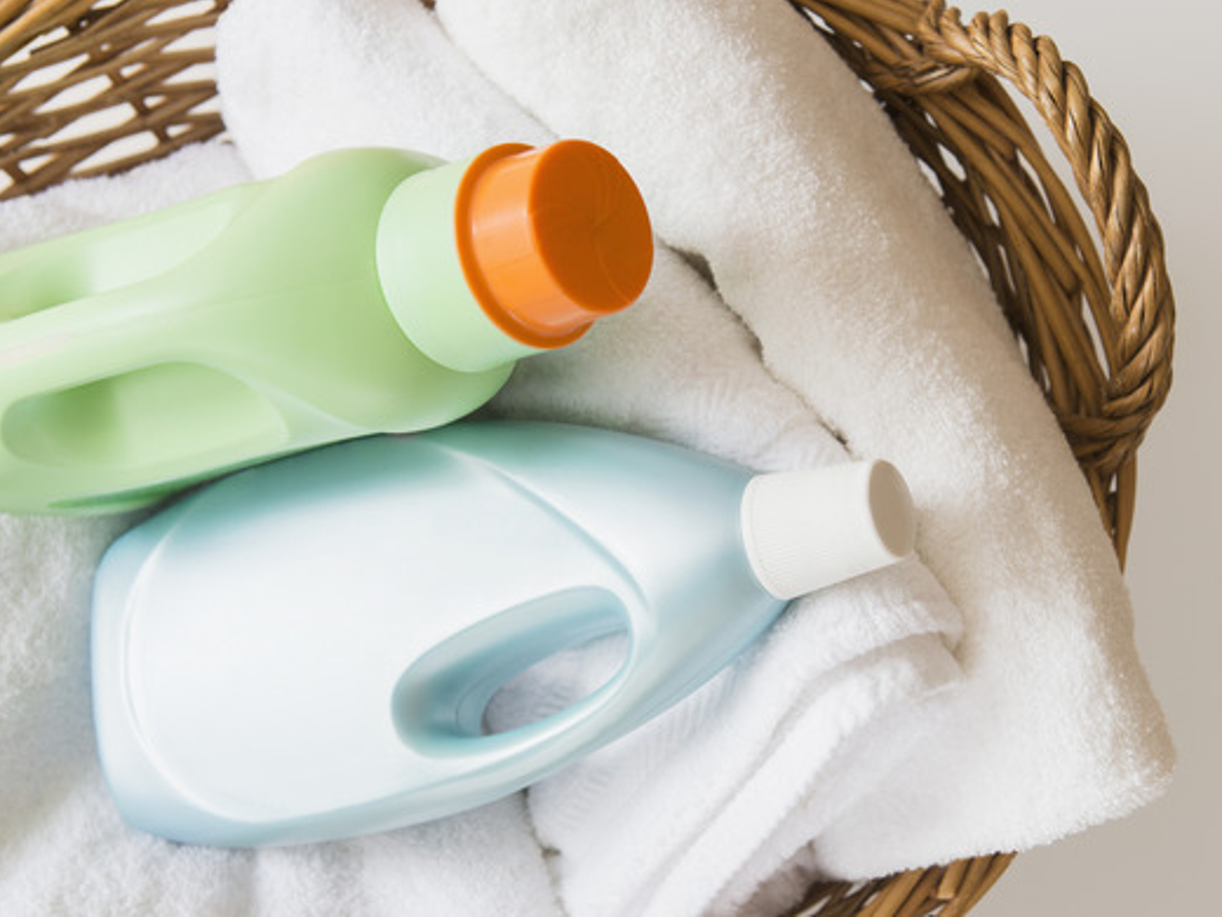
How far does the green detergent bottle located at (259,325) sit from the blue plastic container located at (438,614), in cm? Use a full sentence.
Between the blue plastic container located at (438,614) and the green detergent bottle located at (259,325), the distance is 11.4 cm.
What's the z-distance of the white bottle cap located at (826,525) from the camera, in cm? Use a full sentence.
In camera coordinates, the white bottle cap located at (826,525) has a depth of 62.4 cm.
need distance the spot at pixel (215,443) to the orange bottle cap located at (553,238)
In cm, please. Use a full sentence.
The vector from the spot at pixel (215,443) to the orange bottle cap located at (553,238) has a length of 16.4 cm.
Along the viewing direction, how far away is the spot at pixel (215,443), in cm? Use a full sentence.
From the viewpoint of this photo, the spot at pixel (215,443) is 69.5 cm away.
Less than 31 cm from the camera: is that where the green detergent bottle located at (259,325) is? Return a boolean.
false
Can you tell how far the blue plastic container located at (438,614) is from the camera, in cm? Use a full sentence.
In camera coordinates, the blue plastic container located at (438,614) has a depth of 67.9 cm.
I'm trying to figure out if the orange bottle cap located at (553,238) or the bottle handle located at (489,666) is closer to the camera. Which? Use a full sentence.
Of the orange bottle cap located at (553,238) and the bottle handle located at (489,666), nearest the camera position is the orange bottle cap.
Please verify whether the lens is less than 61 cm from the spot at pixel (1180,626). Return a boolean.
false
